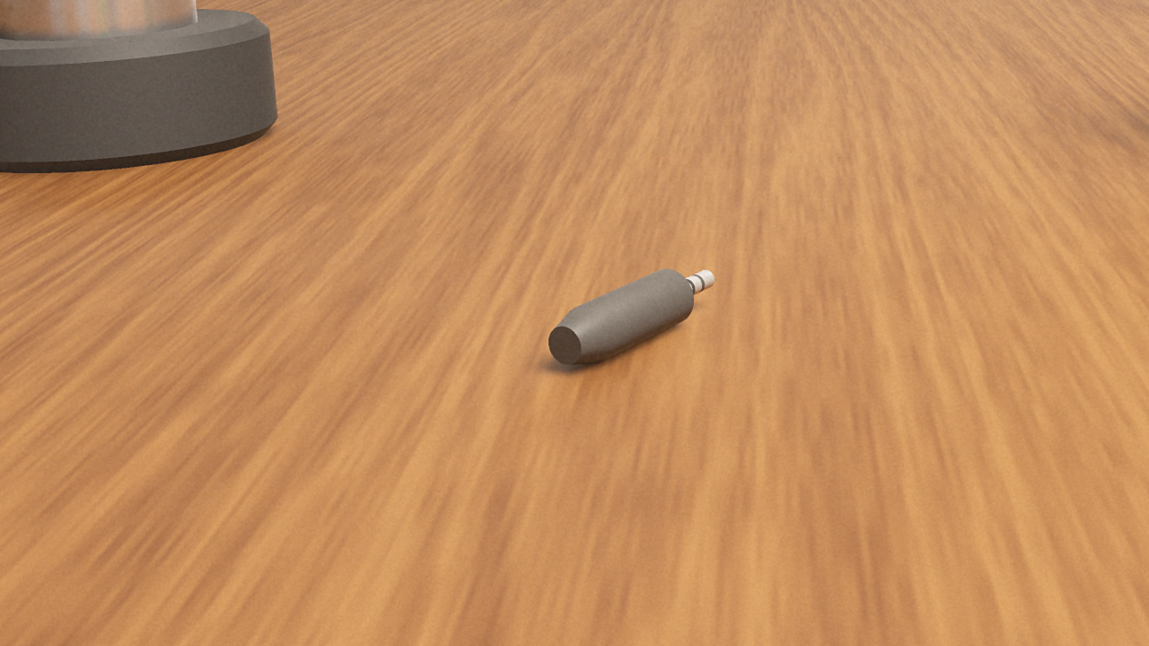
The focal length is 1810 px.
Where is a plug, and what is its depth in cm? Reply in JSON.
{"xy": [626, 317], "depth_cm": 31.2}
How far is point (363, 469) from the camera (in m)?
0.27
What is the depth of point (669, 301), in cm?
32.3
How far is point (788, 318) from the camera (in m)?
0.33
